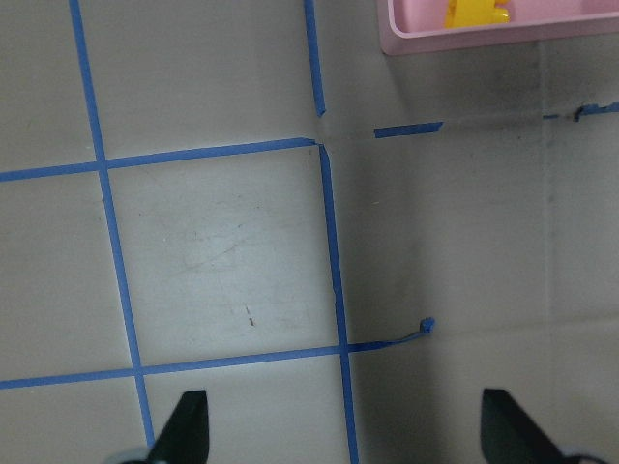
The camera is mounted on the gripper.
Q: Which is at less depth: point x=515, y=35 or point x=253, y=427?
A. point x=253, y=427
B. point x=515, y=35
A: B
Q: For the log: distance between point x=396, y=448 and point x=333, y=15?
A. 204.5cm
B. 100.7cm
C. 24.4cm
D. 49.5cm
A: D
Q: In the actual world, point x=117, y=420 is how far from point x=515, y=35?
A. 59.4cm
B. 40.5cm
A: A
